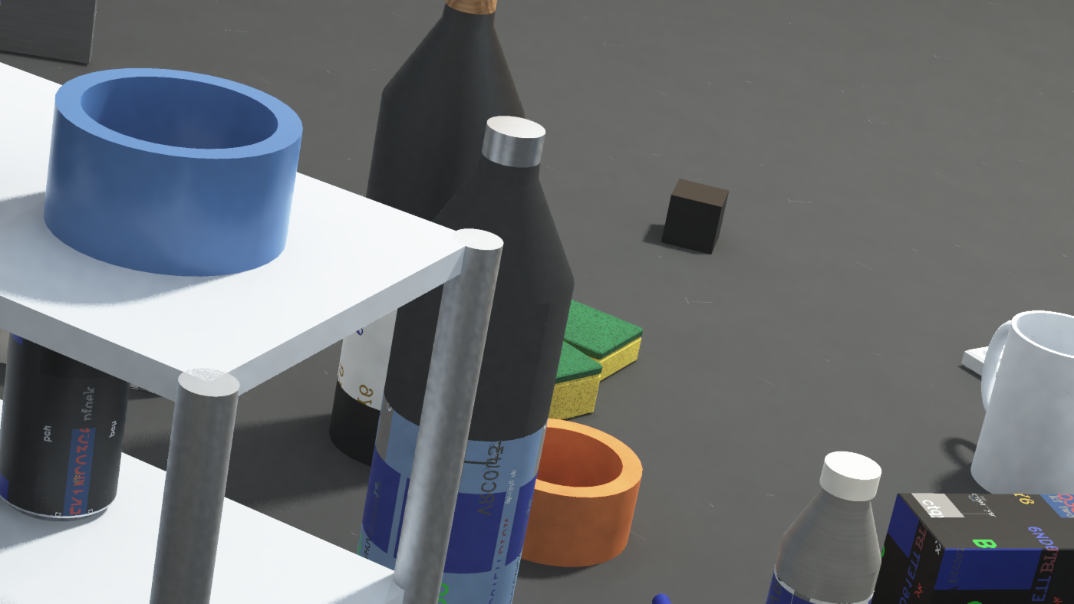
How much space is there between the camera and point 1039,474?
1.629 metres

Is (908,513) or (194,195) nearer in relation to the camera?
(194,195)

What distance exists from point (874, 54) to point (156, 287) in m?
1.752

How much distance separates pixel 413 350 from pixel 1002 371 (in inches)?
21.53

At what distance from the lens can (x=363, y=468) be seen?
152.4cm

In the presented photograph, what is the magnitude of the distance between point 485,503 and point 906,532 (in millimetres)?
303

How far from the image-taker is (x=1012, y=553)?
4.616 ft

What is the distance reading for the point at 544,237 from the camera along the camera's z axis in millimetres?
1226

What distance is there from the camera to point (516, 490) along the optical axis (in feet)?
4.169

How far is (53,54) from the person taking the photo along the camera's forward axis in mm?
2102

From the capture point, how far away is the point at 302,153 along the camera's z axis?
2007 mm

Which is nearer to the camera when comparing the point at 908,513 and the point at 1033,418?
the point at 908,513

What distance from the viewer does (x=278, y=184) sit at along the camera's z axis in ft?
3.032

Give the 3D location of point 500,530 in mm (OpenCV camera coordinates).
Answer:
(-19, 120, 1275)

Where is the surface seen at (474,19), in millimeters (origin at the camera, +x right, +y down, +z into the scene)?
(-37, -168, 1439)

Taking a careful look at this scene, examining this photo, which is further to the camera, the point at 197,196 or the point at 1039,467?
the point at 1039,467

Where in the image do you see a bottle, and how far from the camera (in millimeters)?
(502, 382), 1232 millimeters

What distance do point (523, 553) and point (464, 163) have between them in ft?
0.773
